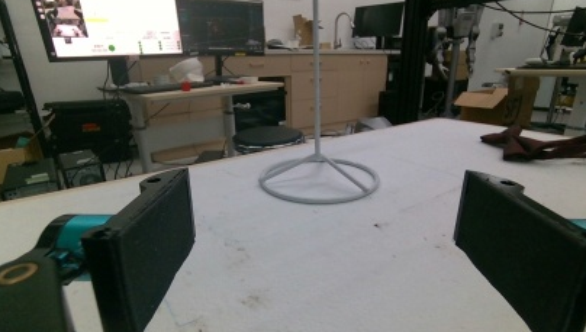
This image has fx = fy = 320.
Input: Estimate the real-world distance between the spot at pixel (421, 31) and the spot at pixel (525, 273).
Output: roughly 1.59 m
Input: Let me know the depth of the spot at pixel (331, 31).
Output: roughly 3.40 m
Input: Find the distance between the spot at pixel (271, 25) and the camera.
Output: roughly 3.00 m
Input: Can you tell me which is farther away, the spot at pixel (421, 31) or the spot at pixel (518, 245)?
Output: the spot at pixel (421, 31)
